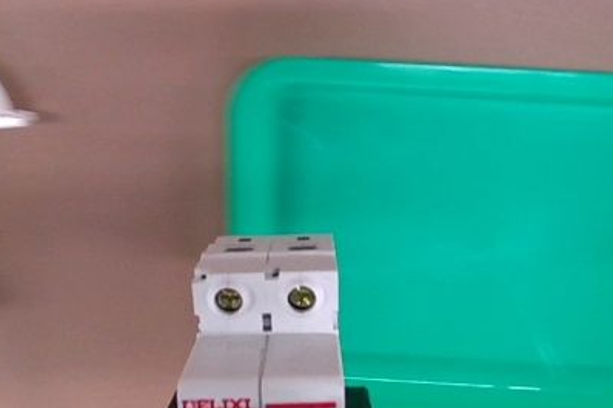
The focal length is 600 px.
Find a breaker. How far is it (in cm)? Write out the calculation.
Pixel: (261, 391)
Opposite edges: (177, 393), (343, 388)
Size in the image = √((343 − 177)² + (393 − 388)²) = 166 px
Actual size ≈ 3.5 cm
Distance = focal length × actual size / size in the image = 600 × 3.5 / 166 = 12.7 cm
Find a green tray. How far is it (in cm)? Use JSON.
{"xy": [550, 233], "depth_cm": 40.0}
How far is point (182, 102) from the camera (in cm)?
37.7
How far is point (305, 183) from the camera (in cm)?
39.5
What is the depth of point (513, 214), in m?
0.396
